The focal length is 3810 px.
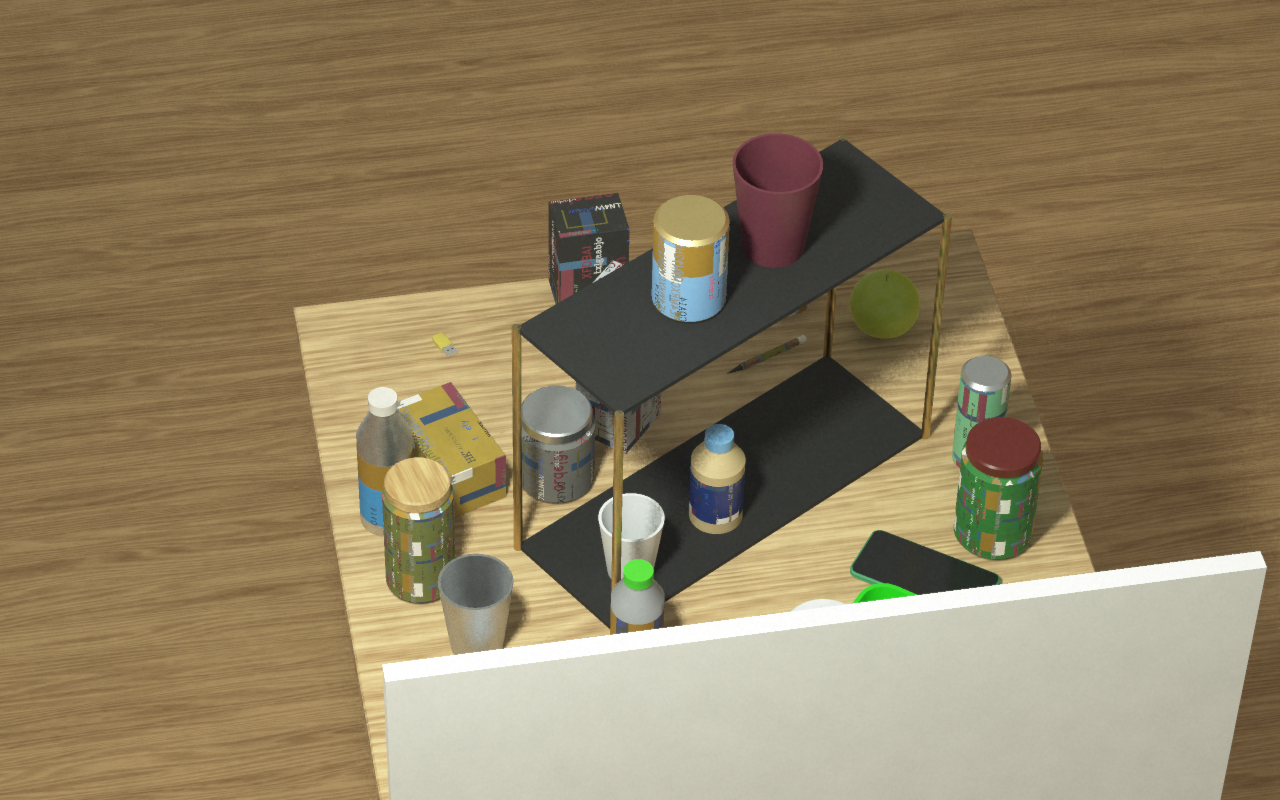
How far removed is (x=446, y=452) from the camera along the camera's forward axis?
3994 mm

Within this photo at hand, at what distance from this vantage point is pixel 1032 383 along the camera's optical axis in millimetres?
5452

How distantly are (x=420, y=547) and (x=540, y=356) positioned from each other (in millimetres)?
396

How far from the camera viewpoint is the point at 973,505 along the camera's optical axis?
3940mm

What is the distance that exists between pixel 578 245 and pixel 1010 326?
1.50 m

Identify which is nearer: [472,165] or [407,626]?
[407,626]

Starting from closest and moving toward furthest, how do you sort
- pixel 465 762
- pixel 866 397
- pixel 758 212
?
pixel 465 762 < pixel 758 212 < pixel 866 397

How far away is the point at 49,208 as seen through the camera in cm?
567.6

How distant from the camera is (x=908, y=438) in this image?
4103 mm

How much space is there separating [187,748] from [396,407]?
1.20 meters

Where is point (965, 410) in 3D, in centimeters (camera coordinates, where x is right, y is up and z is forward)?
(34.3, -1.1, 401.2)

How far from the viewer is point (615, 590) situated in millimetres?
3822

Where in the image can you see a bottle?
[717, 482]

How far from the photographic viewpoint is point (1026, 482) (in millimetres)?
3908

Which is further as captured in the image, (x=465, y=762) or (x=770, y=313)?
(x=770, y=313)

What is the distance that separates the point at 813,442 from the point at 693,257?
457 mm

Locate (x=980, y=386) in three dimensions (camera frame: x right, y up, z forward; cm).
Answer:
(35.6, 1.4, 398.0)

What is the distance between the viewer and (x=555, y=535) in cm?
399.5
